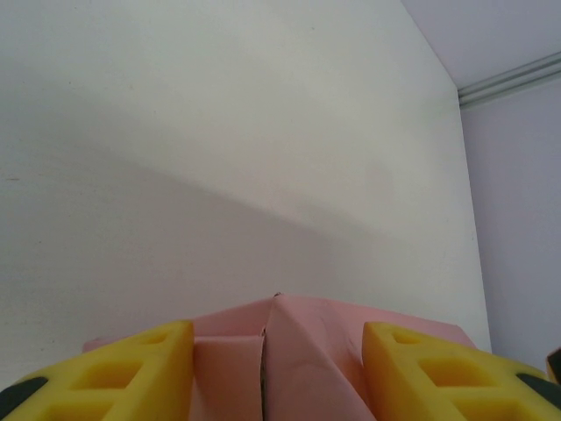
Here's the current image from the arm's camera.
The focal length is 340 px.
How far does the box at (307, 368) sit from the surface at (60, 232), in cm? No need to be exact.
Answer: My estimate is 11 centimetres.
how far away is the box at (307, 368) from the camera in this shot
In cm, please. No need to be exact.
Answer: Roughly 8 centimetres from the viewpoint.
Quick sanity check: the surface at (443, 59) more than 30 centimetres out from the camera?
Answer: yes
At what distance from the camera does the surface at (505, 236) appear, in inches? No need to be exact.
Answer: Roughly 25 inches.
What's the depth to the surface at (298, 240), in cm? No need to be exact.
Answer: 25 centimetres.
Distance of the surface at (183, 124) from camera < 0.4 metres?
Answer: yes
